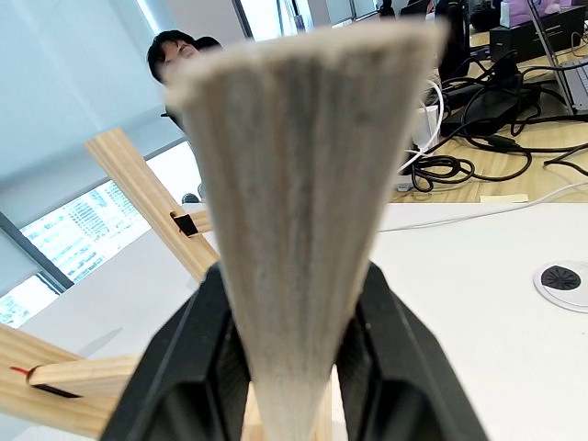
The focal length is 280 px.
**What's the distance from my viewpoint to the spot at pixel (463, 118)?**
54 centimeters

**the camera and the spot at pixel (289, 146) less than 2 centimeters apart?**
No

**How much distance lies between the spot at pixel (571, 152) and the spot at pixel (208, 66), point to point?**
54 centimeters

